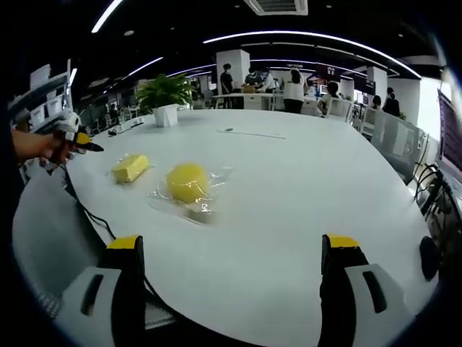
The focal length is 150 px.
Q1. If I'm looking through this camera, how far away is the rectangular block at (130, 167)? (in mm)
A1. 323 millimeters

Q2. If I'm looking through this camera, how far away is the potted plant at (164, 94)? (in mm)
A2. 718 millimeters

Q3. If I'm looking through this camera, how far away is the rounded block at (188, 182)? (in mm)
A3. 257 millimeters

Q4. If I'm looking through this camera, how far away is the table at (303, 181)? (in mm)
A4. 309 millimeters

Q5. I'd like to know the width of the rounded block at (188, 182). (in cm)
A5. 7.9 centimeters

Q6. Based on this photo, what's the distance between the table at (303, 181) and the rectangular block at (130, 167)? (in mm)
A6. 415 millimeters

